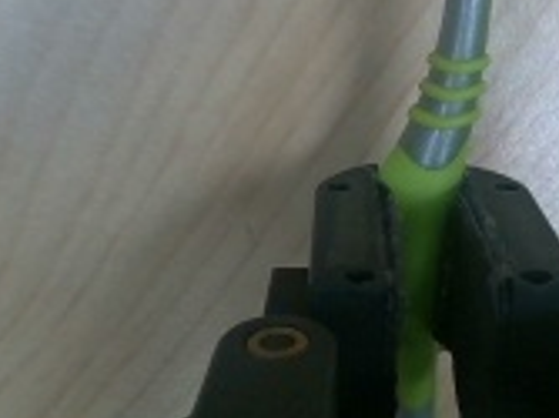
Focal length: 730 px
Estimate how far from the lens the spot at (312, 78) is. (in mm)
115 millimetres
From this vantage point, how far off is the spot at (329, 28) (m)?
0.113 metres
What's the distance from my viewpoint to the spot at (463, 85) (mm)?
84 millimetres
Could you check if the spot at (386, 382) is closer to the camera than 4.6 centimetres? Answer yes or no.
no
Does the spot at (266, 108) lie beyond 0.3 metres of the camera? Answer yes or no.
no
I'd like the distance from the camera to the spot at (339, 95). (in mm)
115 millimetres
